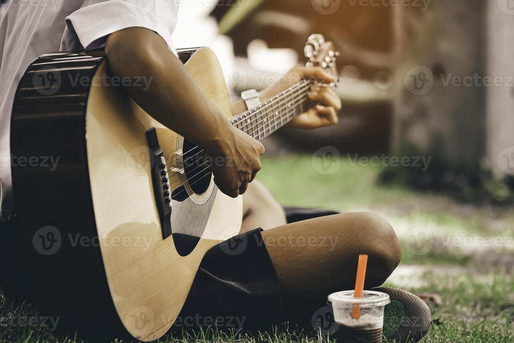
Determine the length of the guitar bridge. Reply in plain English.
Best guess, 162 mm.
